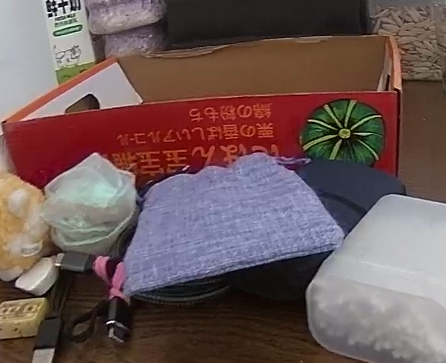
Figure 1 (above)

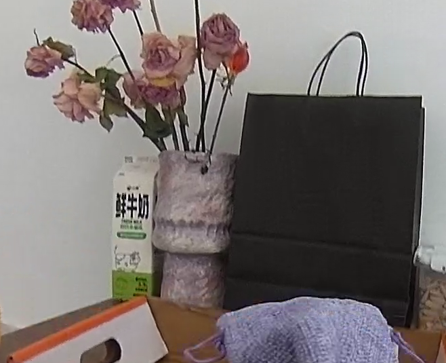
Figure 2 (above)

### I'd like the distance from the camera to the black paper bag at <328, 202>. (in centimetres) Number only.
64.1

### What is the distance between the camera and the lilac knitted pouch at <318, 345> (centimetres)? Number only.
13.3

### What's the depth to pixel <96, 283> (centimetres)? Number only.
95.2

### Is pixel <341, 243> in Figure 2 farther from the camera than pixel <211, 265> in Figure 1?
Yes

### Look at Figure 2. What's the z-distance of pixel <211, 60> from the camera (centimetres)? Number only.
65.7

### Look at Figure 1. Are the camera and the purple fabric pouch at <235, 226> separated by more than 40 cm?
No

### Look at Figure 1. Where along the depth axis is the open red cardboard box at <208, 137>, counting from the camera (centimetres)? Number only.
36.3

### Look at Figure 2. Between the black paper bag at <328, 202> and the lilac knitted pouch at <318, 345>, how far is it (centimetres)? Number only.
52.0

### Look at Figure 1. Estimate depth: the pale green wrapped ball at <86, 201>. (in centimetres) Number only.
28.3

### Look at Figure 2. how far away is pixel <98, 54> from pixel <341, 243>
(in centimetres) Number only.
61.1

